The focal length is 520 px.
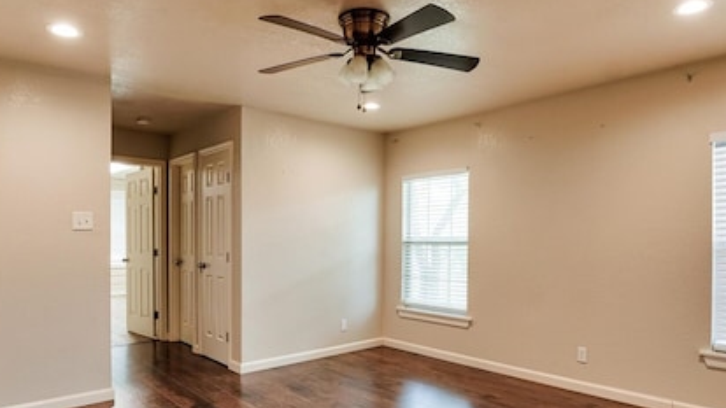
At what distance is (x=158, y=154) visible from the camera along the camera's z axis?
5949 millimetres

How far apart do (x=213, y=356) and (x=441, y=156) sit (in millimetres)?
3065

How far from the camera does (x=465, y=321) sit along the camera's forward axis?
4.91 m

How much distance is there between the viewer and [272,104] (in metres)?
4.65

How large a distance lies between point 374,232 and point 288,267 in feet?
3.88

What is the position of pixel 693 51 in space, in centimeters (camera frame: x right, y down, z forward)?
(209, -95, 332)

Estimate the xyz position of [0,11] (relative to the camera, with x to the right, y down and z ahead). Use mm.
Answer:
(-1893, -1001, 2794)

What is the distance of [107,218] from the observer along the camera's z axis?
149 inches

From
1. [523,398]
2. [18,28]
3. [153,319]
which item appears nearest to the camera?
[18,28]

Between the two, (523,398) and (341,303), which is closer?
(523,398)

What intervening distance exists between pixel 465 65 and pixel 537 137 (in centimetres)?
196

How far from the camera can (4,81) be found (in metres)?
3.48

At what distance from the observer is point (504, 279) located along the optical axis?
4634 mm

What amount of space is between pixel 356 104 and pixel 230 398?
2682 millimetres

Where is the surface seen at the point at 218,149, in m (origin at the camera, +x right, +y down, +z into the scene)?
(-1.40, -0.51, 5.05)

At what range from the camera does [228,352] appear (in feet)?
15.8

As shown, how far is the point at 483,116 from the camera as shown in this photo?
4.92 meters

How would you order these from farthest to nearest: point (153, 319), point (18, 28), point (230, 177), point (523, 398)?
point (153, 319) → point (230, 177) → point (523, 398) → point (18, 28)

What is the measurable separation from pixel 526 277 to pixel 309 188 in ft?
7.35

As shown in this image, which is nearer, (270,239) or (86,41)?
(86,41)

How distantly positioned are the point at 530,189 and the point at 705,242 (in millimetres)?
1400

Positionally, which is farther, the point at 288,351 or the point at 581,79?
the point at 288,351

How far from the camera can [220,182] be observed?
5.07 m
